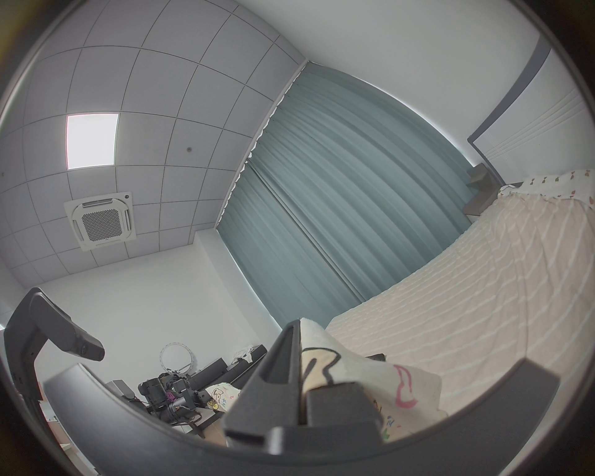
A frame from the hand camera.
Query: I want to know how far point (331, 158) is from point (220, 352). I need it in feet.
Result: 10.2
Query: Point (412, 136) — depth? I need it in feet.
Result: 3.7
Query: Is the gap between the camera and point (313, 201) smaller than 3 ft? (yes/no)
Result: No
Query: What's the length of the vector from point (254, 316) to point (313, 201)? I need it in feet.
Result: 6.7
